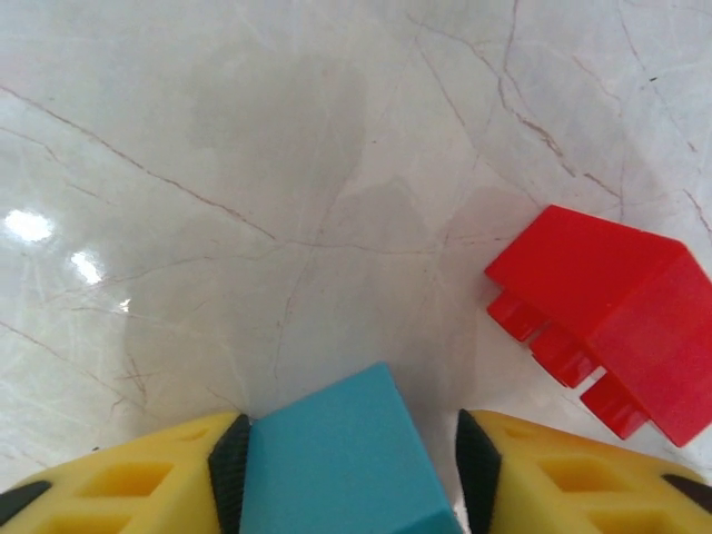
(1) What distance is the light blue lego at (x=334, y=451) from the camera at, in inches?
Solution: approx. 2.9 inches
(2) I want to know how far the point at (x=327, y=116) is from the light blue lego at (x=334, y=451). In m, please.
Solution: approx. 0.058 meters
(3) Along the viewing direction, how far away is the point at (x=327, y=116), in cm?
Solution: approx. 7.6 centimeters
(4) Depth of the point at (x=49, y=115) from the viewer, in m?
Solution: approx. 0.069 meters
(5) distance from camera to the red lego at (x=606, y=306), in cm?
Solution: approx. 6.2 centimeters
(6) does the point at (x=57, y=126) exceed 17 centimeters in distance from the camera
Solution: nope
